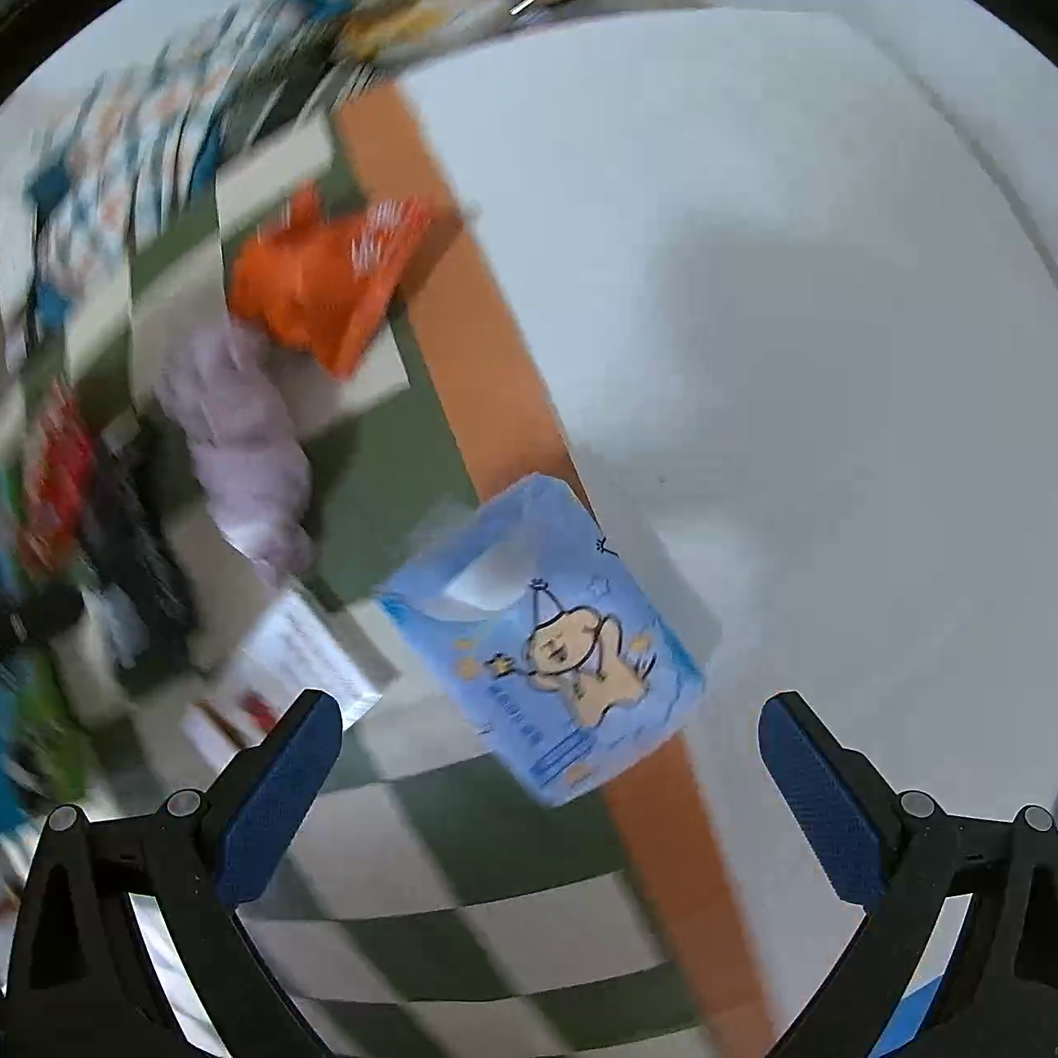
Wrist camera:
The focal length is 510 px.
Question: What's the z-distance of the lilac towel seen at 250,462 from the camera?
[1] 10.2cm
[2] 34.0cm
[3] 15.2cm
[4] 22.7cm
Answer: [3]

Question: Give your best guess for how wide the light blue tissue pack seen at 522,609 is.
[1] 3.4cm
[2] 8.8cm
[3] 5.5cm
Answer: [2]

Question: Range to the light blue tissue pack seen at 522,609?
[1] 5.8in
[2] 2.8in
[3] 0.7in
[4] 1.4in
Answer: [1]

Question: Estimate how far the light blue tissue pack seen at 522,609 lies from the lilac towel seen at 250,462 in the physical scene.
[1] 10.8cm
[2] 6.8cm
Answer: [1]

